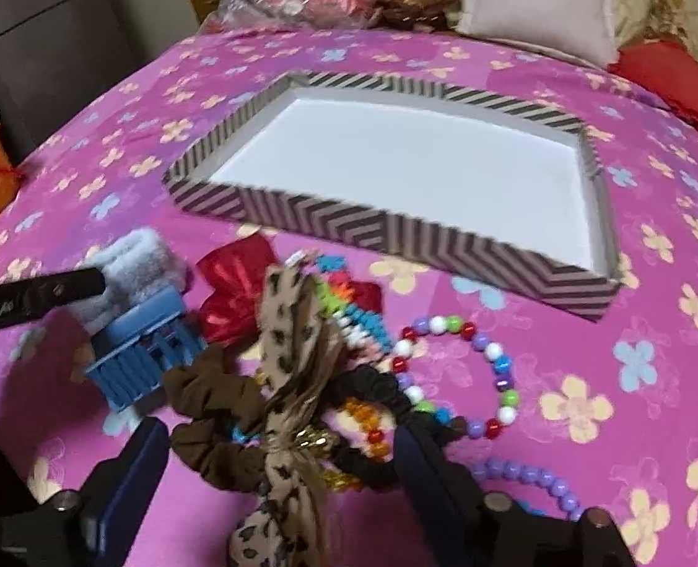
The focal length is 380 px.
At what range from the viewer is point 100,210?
1.053 feet

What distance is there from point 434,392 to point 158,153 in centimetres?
38.5

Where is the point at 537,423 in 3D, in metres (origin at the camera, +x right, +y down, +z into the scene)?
(0.098, 0.066, 0.165)

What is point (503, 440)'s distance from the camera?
162mm

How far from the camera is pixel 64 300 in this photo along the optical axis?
15.4 centimetres

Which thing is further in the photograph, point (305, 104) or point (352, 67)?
point (352, 67)

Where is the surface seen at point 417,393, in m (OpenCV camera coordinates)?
(0.034, 0.051, 0.173)

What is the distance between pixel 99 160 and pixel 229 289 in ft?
1.192

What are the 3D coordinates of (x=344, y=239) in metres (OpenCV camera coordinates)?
(-0.003, -0.028, 0.244)

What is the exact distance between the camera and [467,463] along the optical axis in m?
0.156

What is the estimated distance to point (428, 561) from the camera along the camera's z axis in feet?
0.422

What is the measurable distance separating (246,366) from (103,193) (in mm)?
293

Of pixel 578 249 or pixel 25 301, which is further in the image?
pixel 578 249

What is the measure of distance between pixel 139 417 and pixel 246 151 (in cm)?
26.5

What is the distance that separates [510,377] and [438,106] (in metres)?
0.296

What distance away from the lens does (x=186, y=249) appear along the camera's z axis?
0.866ft

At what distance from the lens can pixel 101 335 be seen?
0.181m

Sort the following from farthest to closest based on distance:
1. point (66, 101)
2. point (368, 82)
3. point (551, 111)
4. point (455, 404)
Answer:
point (66, 101), point (368, 82), point (551, 111), point (455, 404)

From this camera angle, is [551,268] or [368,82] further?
[368,82]

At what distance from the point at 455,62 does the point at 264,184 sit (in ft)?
1.309

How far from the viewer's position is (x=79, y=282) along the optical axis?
165 millimetres

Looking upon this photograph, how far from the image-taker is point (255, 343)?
0.207 meters

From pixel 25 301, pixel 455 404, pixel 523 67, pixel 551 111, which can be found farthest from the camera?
pixel 523 67
